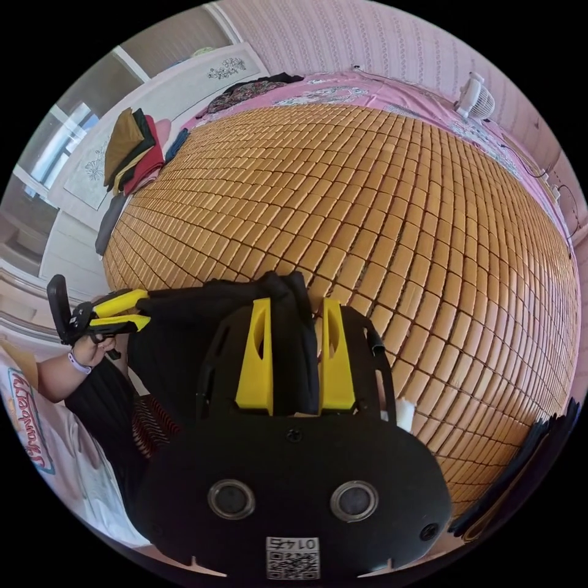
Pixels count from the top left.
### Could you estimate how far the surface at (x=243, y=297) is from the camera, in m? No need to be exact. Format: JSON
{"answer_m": 0.21}

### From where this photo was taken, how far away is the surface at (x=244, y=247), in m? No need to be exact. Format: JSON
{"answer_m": 0.25}

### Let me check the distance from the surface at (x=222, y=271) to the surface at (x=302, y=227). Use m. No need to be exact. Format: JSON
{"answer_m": 0.14}

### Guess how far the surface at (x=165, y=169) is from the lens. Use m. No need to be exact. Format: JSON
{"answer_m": 0.48}

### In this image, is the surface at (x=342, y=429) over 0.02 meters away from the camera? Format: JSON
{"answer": true}

